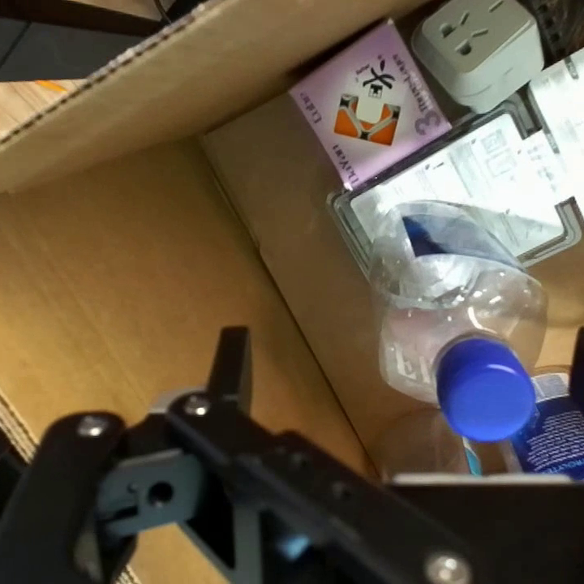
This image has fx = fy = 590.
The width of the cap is 3 cm.
